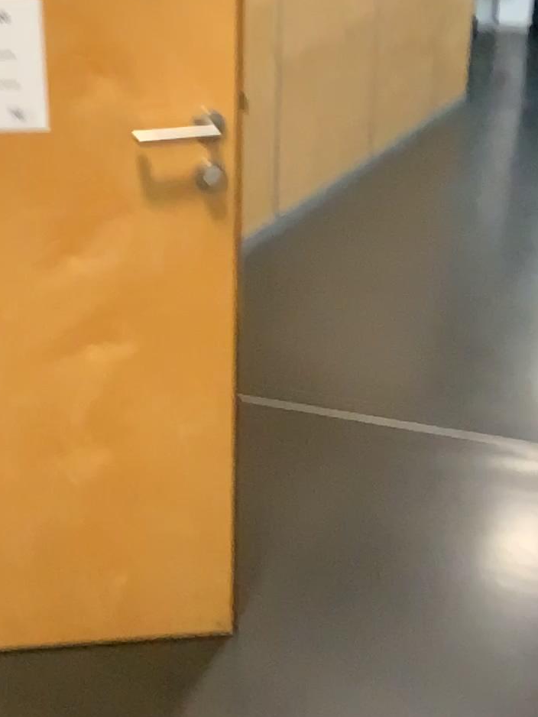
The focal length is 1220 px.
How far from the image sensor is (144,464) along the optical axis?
89.6 inches

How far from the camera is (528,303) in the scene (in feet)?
13.8

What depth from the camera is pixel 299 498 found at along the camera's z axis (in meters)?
2.90

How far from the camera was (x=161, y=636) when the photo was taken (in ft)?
7.91

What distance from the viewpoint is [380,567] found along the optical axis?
2642mm

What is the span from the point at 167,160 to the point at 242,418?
1.32 metres

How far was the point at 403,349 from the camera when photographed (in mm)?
3762

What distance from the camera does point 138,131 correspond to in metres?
2.01

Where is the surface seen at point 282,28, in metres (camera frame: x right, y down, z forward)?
(0.05, -1.34, 4.99)

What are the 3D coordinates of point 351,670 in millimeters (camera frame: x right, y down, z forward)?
(156, 593, 2321)

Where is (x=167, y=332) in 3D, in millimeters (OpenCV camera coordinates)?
(-181, -46, 2172)

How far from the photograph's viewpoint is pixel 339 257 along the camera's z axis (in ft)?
15.2

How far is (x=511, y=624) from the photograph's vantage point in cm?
246
